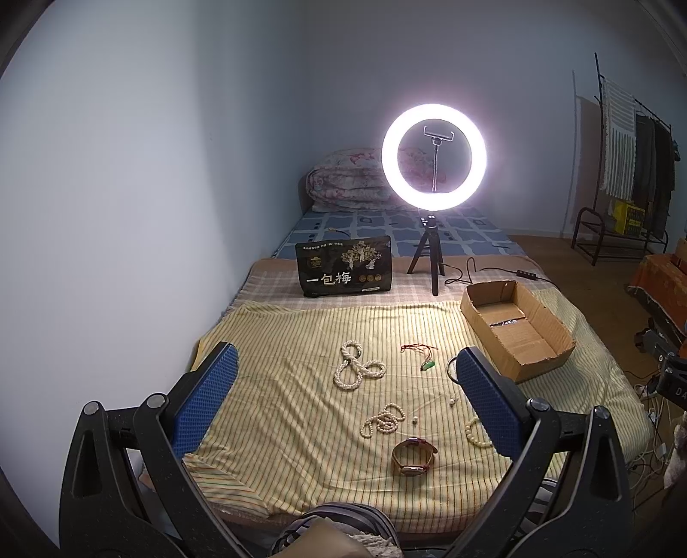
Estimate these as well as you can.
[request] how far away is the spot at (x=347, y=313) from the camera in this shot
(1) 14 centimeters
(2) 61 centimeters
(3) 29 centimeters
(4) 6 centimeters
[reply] 2
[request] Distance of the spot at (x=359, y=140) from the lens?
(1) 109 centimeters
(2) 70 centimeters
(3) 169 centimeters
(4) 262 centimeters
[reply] 3
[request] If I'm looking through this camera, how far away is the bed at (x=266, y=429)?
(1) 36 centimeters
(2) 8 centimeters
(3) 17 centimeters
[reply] 1
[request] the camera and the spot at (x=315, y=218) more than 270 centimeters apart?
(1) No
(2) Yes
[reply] 1
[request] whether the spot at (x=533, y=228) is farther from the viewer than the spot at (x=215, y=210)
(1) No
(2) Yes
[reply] 2
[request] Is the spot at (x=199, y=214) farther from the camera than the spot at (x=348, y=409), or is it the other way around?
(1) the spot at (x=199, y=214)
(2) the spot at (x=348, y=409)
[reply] 1
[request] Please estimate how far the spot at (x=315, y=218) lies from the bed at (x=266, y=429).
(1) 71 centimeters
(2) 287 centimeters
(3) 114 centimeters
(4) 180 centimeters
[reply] 3
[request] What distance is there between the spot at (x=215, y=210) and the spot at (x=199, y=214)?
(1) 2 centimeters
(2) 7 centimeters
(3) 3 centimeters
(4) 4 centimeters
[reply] 2
